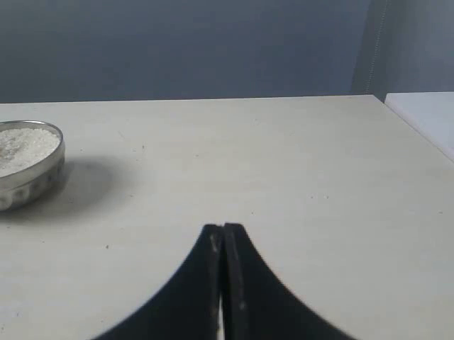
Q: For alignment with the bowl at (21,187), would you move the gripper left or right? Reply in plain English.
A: The side of the gripper that the bowl is on is the left.
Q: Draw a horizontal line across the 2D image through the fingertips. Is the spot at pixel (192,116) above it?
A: Yes.
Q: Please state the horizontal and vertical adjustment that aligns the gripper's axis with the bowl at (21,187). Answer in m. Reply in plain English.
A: The in-plane displacement from the gripper axis to the bowl at (21,187) amounts to 0.209m to the left and 0.088m down.
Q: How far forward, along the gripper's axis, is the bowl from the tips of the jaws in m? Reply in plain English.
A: In the pointing direction, the distance still to close between the jaws and the bowl is 0.233m.
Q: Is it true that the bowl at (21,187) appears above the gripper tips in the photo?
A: Yes.
